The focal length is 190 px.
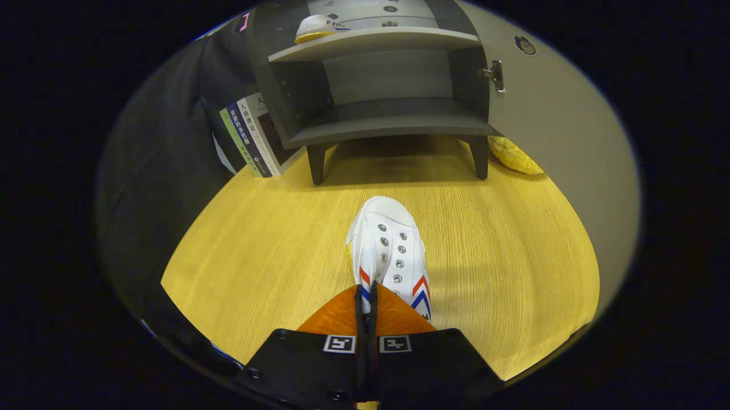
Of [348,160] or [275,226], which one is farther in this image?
[348,160]

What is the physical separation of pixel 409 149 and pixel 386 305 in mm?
383

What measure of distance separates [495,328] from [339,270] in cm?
21.9

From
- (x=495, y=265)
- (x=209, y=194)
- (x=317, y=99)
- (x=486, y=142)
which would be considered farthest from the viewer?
(x=209, y=194)

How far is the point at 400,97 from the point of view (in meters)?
0.41

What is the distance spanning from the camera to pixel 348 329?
0.08m

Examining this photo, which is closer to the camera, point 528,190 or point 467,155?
point 528,190

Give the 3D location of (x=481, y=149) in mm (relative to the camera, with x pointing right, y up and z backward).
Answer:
(186, 121, -258)

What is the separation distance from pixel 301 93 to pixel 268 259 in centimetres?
35.5

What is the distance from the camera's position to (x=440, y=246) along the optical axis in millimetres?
227

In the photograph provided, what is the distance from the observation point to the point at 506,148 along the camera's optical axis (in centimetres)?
27.5

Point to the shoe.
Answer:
(388, 250)

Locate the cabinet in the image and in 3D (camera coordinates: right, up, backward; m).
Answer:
[376, 85], at (0.017, 0.386, -0.387)

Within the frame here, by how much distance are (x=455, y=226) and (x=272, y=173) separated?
44.1 centimetres

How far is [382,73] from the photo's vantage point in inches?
13.90

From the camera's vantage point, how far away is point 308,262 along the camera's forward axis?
24.7 centimetres

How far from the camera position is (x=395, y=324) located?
0.09 metres

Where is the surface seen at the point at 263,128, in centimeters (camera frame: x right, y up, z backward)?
(-24.7, 22.4, -34.2)

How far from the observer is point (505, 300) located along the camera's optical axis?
15.6 centimetres
